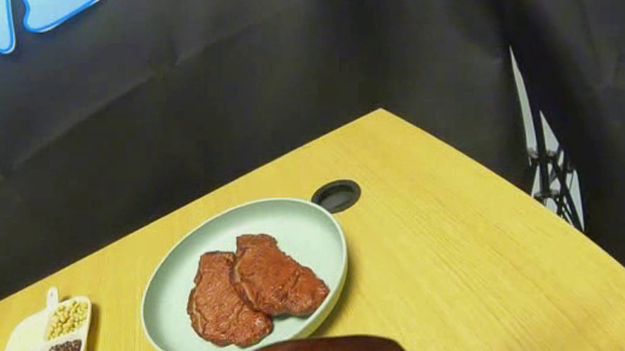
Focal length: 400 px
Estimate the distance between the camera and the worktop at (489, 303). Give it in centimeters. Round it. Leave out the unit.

24

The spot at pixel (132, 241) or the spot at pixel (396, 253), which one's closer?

spot at pixel (396, 253)

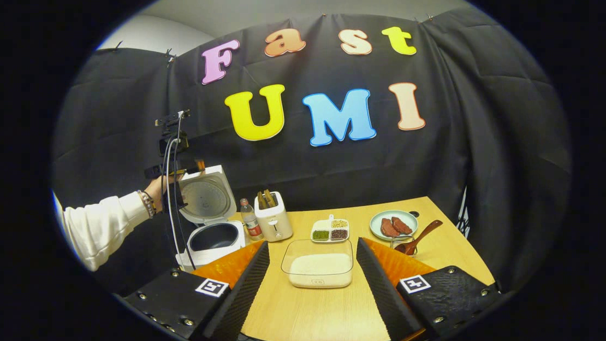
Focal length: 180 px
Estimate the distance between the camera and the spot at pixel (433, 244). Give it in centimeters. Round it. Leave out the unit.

45

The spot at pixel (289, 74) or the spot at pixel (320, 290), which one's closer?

spot at pixel (320, 290)

